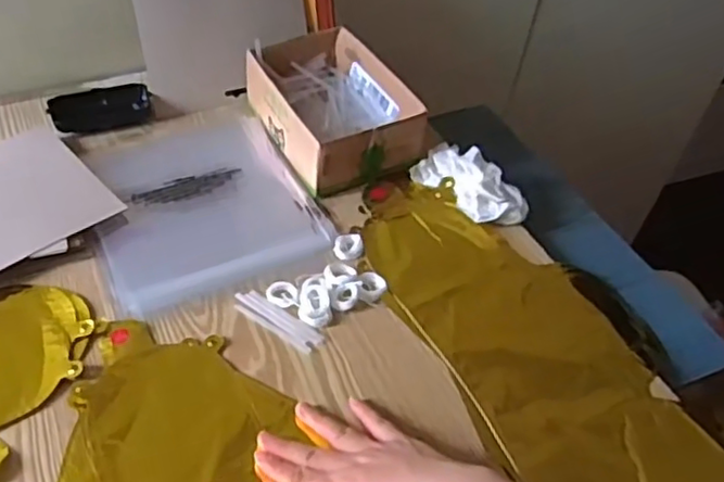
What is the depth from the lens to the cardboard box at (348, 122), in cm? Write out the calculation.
Edge pixels: (286, 40), (387, 173)
Physical span across the view ≈ 17.8 cm
Span in the image = √((387 - 286)² + (173 - 40)²) = 167 px
Focal length ≈ 680 px
Depth = focal length × physical span / span in the image = 680 × 17.8 / 167 = 72.5 cm
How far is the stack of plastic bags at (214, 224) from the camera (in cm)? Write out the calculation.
Edge pixels: (109, 288), (329, 221)
Physical span across the view ≈ 22.9 cm
Span in the image = √((329 - 109)² + (288 - 221)²) = 230 px
Depth = focal length × physical span / span in the image = 680 × 22.9 / 230 = 67.7 cm
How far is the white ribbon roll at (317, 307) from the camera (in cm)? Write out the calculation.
Edge pixels: (317, 278), (318, 330)
Physical span across the view ≈ 4.4 cm
Span in the image = √((318 - 317)² + (330 - 278)²) = 52 px
Depth = focal length × physical span / span in the image = 680 × 4.4 / 52 = 57.5 cm
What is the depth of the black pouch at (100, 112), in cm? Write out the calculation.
Edge pixels: (50, 118), (152, 101)
Physical span across the view ≈ 11.6 cm
Span in the image = √((152 - 50)² + (118 - 101)²) = 103 px
Depth = focal length × physical span / span in the image = 680 × 11.6 / 103 = 76.6 cm
